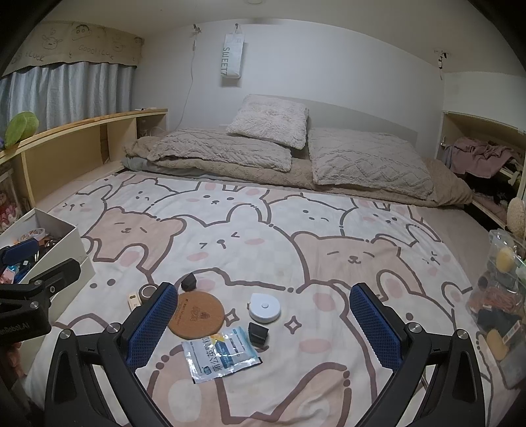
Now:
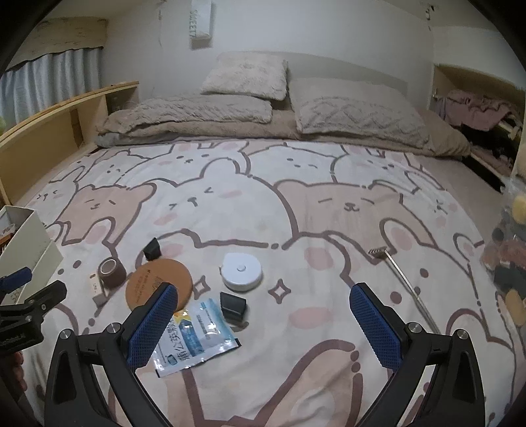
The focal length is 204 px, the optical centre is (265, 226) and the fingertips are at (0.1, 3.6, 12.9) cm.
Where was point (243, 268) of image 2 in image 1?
[266, 306]
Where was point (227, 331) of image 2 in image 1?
[252, 351]
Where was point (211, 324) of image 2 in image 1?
[241, 345]
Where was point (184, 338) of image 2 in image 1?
[219, 354]
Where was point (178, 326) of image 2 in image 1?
[214, 345]
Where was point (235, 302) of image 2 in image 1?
[260, 330]
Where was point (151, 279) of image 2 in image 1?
[188, 306]
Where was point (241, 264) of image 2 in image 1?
[265, 302]
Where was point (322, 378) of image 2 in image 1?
[320, 389]
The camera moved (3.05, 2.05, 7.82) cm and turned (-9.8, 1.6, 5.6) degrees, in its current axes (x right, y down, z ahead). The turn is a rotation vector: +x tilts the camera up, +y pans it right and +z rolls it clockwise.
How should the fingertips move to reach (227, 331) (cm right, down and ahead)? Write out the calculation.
Same point in image 1: (252, 351)
Lens distortion: too large to triangulate
Depth ≈ 19.2 cm
Right of the camera ≈ -4.0 cm
Down from the camera ≈ 11.2 cm
Offset = (right, down, depth) - fingertips = (-4.0, 11.2, 19.2) - (0.1, 3.6, 12.9) = (-4.1, 7.6, 6.3) cm
If I closed now, would that point be between the fingertips? no
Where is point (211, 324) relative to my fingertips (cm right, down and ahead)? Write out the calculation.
Same point in image 1: (241, 345)
Lens distortion: too large to triangulate
Depth ≈ 19.5 cm
Right of the camera ≈ -5.8 cm
Down from the camera ≈ 10.5 cm
Offset = (right, down, depth) - fingertips = (-5.8, 10.5, 19.5) - (0.1, 3.6, 12.9) = (-5.9, 6.9, 6.6) cm
If I closed now, would that point be between the fingertips? no
